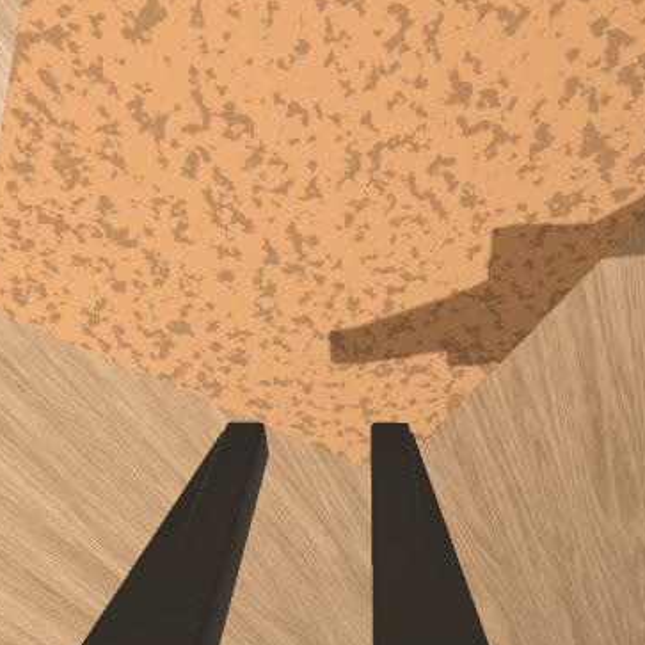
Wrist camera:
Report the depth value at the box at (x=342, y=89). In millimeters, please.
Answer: The depth is 76 millimeters.
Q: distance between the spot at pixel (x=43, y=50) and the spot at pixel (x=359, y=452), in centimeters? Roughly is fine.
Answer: They're about 12 centimeters apart.
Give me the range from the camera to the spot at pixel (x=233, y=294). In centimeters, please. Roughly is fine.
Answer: I'd say 10 centimeters.
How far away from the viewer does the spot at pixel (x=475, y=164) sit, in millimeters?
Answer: Roughly 80 millimeters from the viewpoint.
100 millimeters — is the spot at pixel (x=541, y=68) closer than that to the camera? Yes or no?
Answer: yes
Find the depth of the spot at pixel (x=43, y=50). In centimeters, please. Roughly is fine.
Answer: Its depth is about 8 centimeters.
